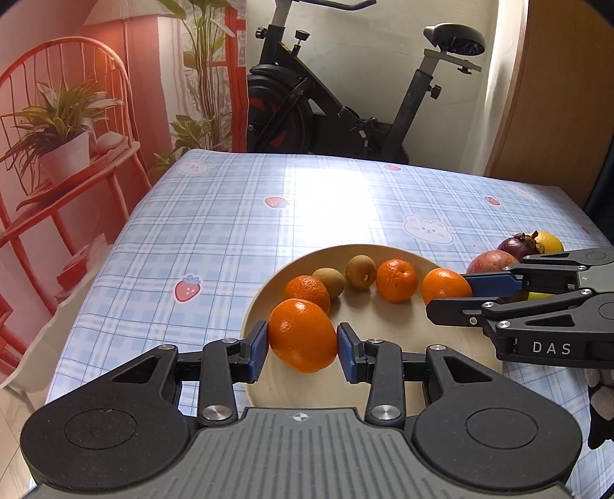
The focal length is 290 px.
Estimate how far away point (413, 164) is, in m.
1.245
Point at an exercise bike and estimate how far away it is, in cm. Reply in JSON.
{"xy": [282, 123], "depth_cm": 108.2}
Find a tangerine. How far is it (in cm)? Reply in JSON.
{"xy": [307, 288], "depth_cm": 20.2}
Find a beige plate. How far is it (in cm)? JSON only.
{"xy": [403, 324], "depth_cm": 22.1}
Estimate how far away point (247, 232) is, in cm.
30.4
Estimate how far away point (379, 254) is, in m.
0.251
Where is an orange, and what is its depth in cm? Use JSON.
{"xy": [301, 333], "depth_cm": 13.2}
